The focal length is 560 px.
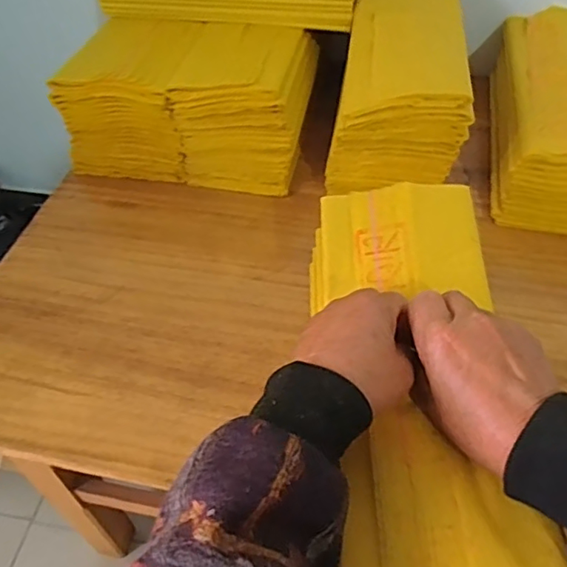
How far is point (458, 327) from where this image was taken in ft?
1.032

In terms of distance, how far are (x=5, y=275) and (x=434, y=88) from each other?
46.3 centimetres

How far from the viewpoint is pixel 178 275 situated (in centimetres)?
56.6

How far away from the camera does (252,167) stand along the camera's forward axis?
2.049 feet

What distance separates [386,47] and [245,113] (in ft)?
0.532

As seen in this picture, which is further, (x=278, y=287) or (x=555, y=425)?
(x=278, y=287)

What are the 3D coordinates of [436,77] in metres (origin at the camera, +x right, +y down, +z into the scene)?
(0.148, -0.200, 0.538)

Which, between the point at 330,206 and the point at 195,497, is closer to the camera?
the point at 195,497

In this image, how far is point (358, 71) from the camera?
57.1 cm

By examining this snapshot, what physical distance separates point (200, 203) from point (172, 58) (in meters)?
0.162

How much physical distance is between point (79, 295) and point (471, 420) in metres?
0.397

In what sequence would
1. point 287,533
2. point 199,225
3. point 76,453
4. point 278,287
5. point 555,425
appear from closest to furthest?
point 287,533, point 555,425, point 76,453, point 278,287, point 199,225

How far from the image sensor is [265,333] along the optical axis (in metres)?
0.515

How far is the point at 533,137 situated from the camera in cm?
57.4

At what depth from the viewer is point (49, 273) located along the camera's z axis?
568mm

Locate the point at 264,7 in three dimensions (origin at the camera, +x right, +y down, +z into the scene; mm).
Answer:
(-23, -332, 668)

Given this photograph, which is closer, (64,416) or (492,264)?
(64,416)

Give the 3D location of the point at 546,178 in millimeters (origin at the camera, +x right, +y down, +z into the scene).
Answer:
(266, -107, 562)

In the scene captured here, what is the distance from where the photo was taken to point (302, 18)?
2.172 feet

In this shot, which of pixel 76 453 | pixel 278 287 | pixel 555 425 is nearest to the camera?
pixel 555 425

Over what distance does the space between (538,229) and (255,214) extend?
0.304 metres

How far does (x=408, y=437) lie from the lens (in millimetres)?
334

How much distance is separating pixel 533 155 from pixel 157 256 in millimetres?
396
